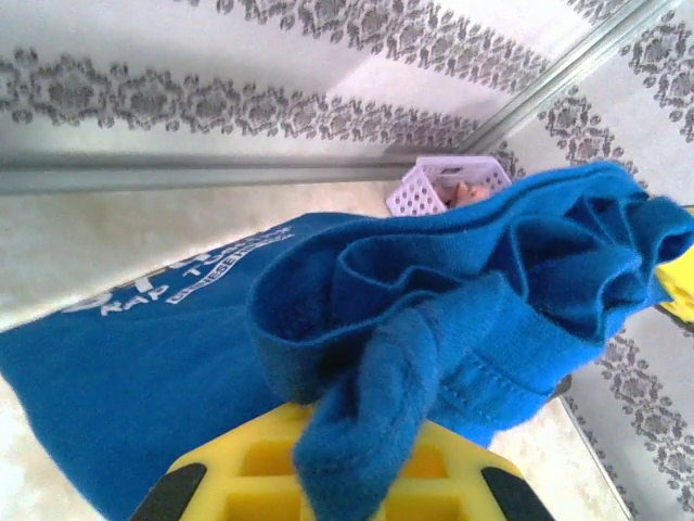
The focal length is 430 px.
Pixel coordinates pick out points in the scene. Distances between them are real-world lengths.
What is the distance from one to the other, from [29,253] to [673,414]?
32.65 inches

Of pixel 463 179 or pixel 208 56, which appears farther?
pixel 463 179

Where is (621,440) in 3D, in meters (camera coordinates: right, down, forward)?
(0.457, 0.285, 0.684)

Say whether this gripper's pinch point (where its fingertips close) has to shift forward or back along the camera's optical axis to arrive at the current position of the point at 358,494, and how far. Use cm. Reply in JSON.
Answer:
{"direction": "back", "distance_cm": 3.8}

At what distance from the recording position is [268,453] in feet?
0.237

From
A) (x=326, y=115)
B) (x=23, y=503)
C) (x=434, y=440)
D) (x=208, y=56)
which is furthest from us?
(x=326, y=115)

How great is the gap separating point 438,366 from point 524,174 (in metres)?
0.743

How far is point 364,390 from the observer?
0.063m

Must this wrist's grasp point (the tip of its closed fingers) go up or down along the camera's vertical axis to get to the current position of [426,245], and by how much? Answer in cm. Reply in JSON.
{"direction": "up", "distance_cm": 3.8}

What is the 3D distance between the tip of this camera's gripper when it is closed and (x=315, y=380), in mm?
22

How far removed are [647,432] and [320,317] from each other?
785 mm

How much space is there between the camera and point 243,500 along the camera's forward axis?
59 mm

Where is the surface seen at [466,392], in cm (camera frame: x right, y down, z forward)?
(2.5, 2.5, 8.4)

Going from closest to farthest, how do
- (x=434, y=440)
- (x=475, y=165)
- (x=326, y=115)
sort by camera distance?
(x=434, y=440), (x=326, y=115), (x=475, y=165)

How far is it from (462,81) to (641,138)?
0.275 meters

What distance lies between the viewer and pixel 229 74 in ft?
1.246

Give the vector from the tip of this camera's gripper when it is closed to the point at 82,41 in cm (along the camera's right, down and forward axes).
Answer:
(-17.9, -18.9, 19.9)

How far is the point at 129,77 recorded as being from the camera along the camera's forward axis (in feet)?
1.099

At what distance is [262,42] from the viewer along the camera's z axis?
1.196 feet

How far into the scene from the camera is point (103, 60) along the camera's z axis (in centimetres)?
31.1

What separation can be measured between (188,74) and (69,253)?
177 mm

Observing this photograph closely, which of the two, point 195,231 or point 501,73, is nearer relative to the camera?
point 195,231

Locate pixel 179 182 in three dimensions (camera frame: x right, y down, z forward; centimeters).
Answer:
(-16.3, -8.2, 43.2)

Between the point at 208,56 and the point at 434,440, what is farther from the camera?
the point at 208,56

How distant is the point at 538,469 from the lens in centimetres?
54.6

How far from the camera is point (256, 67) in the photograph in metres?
0.387

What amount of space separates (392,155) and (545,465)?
49.2 cm
